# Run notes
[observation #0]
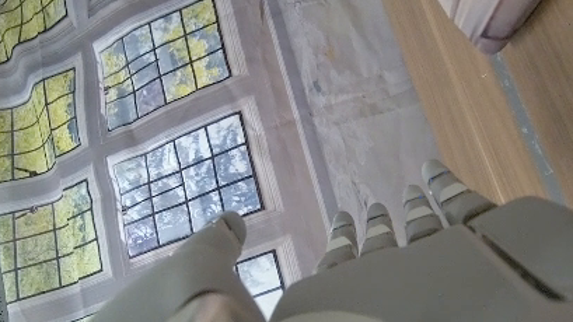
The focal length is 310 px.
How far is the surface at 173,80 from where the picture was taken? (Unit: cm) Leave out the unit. 61.4
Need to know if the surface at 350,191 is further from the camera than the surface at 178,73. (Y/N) N
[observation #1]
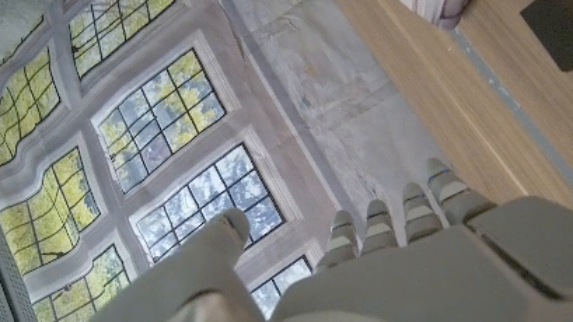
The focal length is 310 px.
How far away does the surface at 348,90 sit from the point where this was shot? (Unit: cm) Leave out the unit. 58.2
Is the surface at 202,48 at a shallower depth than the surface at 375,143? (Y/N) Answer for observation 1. N
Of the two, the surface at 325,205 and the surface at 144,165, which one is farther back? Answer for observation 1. surface at 144,165
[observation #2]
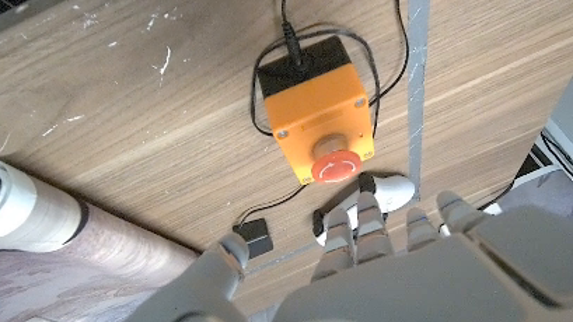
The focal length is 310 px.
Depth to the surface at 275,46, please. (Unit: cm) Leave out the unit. 24.2
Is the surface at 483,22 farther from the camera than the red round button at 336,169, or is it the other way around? surface at 483,22
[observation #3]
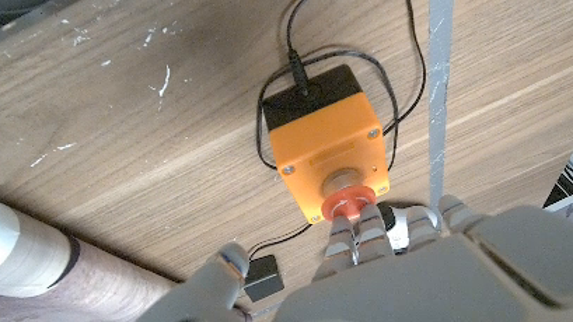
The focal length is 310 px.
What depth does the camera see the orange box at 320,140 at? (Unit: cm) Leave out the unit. 18.2
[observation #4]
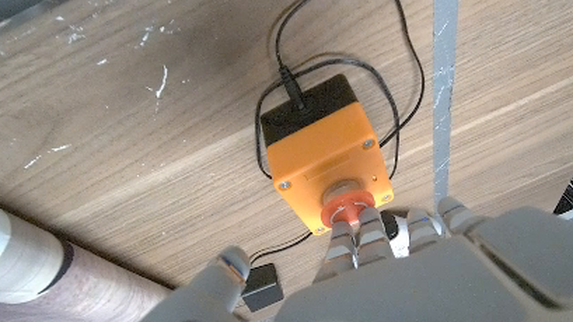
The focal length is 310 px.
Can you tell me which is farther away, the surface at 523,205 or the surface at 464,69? surface at 523,205
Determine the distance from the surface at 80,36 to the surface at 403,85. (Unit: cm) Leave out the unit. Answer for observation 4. 20.8
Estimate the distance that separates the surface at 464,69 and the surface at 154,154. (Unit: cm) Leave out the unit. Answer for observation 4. 24.8
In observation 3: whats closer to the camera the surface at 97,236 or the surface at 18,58 surface at 18,58
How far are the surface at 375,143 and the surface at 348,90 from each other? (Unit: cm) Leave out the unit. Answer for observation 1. 10.9
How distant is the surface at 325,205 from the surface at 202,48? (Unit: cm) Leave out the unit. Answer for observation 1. 39.2
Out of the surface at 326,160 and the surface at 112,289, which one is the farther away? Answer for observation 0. surface at 112,289
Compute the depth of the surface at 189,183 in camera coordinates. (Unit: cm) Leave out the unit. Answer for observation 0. 56.6
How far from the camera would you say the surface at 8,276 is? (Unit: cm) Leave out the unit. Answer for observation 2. 36.3
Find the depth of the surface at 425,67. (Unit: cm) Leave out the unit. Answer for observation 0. 41.2
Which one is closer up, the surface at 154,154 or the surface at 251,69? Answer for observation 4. surface at 251,69
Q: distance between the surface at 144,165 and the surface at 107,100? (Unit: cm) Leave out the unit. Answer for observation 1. 17.5
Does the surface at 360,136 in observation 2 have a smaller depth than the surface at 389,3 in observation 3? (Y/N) N
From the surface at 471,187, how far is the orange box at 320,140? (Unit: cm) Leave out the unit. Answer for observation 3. 32.7
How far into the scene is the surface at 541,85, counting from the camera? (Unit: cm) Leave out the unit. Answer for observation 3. 28.8
